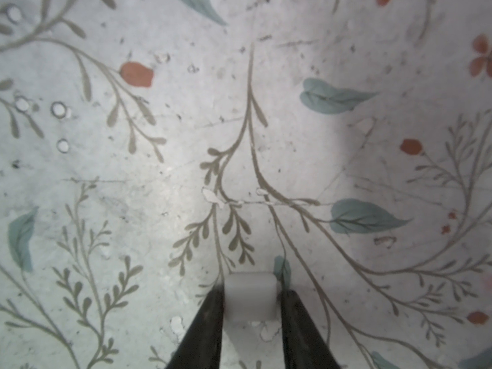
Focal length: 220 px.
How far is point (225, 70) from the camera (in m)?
0.076
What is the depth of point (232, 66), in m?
0.076
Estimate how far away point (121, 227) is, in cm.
8.9
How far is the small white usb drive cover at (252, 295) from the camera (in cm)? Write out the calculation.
Physical size: about 2.1 cm
Opposite edges: (252, 272), (252, 322)
Size in the image = 322 - 272 = 50 px
Depth = focal length * physical size / size in the image = 220 * 2.1 / 50 = 9.2 cm
